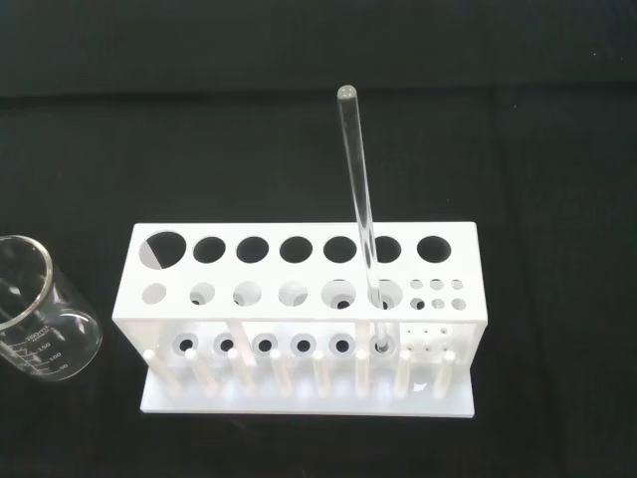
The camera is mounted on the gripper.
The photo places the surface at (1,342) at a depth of fifteen inches.
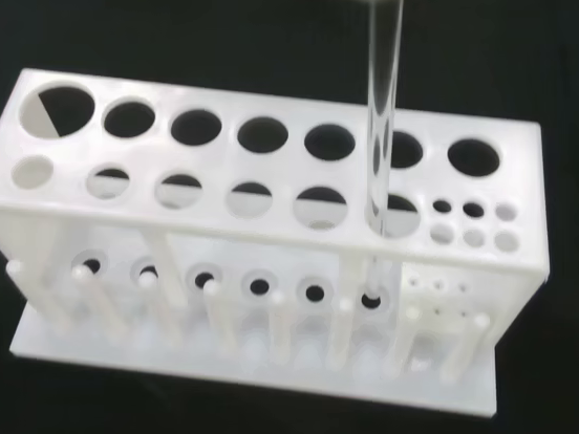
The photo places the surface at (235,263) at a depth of thirteen inches.
